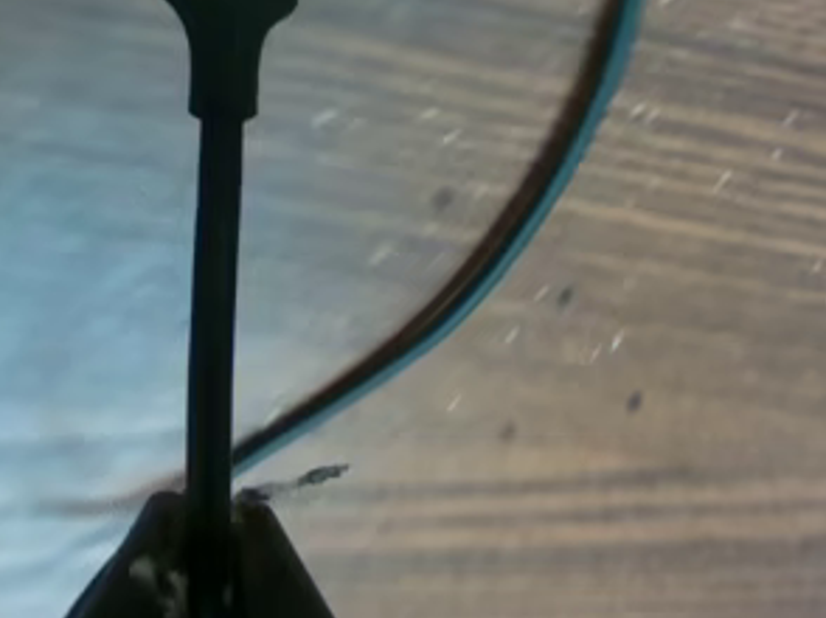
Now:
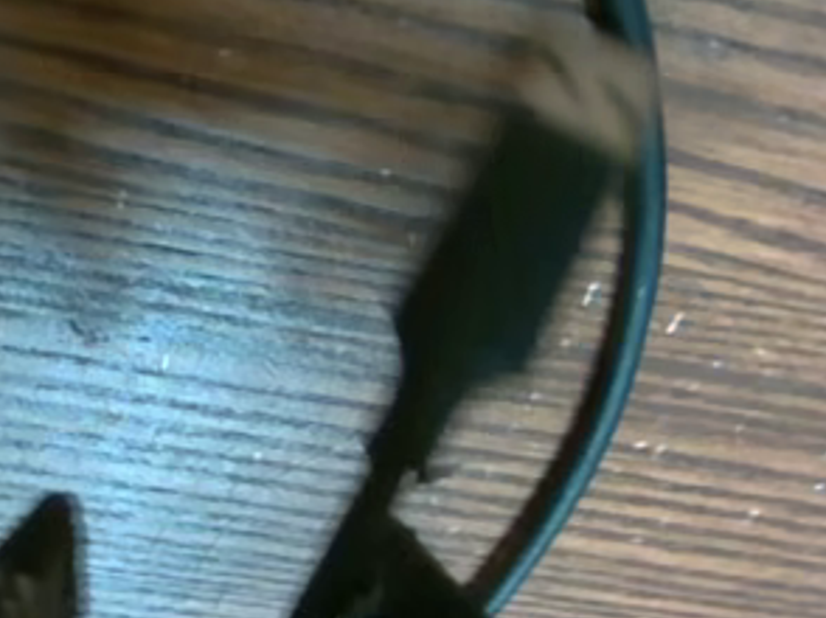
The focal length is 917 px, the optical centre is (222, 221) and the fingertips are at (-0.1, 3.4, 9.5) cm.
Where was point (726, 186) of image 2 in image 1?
out of view
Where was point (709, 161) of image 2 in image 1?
out of view
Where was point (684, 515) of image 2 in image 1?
[669, 180]
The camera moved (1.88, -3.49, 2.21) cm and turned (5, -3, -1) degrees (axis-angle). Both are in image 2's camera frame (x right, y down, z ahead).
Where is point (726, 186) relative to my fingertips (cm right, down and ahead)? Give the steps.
Same point in image 1: out of view, so can't triangulate
Depth by eye: about 10.8 cm
Right of the camera = (x - centre x) * depth / focal length = (726 - 222) * 10.8 / 917 = 5.9 cm
Down from the camera = (y - centre y) * depth / focal length = (186 - 221) * 10.8 / 917 = -0.4 cm
From the fingertips = (right, down, depth) - fingertips = (5.9, -0.4, 10.8) - (-0.1, 3.4, 9.5) = (6.0, -3.8, 1.3) cm
If I closed now, would that point be between the fingertips? no
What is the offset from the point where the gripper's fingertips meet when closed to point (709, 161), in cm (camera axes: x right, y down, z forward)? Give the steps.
Same point in image 1: out of view, so can't triangulate
Depth by eye: about 10.7 cm
Right of the camera = (x - centre x) * depth / focal length = (709 - 222) * 10.7 / 917 = 5.7 cm
Down from the camera = (y - centre y) * depth / focal length = (161 - 221) * 10.7 / 917 = -0.7 cm
From the fingertips = (right, down, depth) - fingertips = (5.7, -0.7, 10.7) - (-0.1, 3.4, 9.5) = (5.8, -4.1, 1.2) cm
If I closed now, would that point be between the fingertips? no
